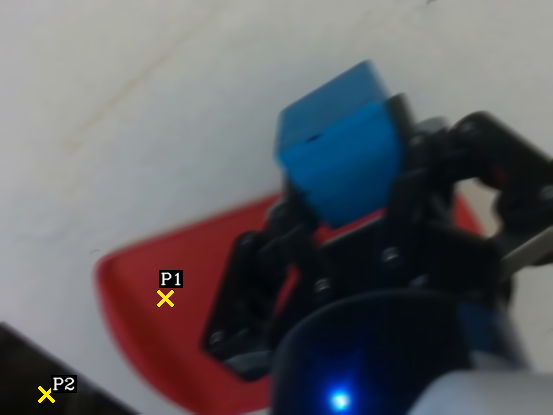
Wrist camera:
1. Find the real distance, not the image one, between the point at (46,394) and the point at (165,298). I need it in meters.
1.200
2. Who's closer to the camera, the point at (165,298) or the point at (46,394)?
point at (165,298)
